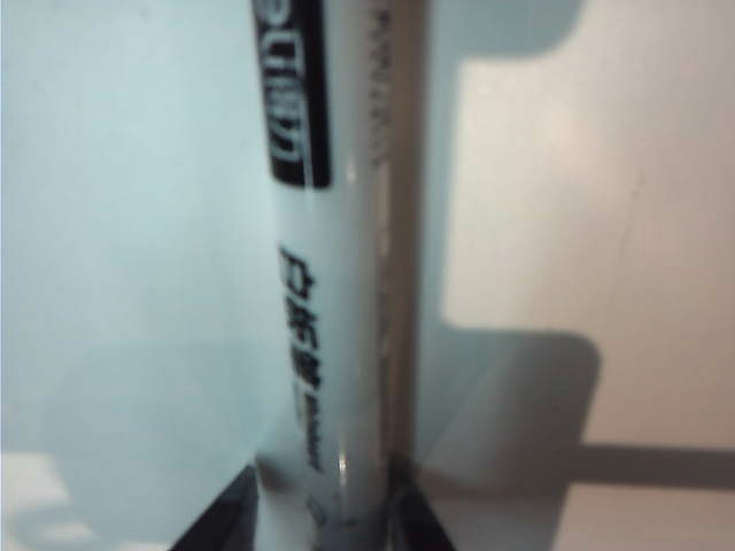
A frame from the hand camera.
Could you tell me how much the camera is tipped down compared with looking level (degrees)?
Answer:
60 degrees
